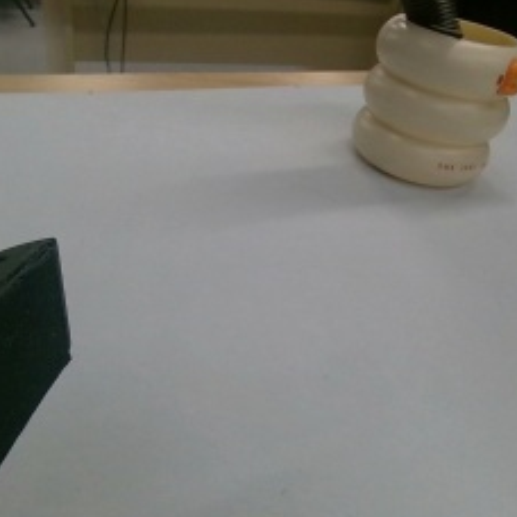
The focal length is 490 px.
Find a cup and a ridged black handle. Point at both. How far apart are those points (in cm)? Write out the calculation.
Cup: at (438, 103), depth ≈ 31.8 cm
Ridged black handle: at (425, 1), depth ≈ 30.3 cm
Gap across the image ≈ 6.1 cm
Depth gap = 31.8 - 30.3 = 1.5 cm
Total distance = √(gap across the image² + depth gap²) = √(6.1² + 1.5²) = 6.3 cm
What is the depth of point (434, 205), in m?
0.339
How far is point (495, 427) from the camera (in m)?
0.197
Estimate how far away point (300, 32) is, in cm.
173.9
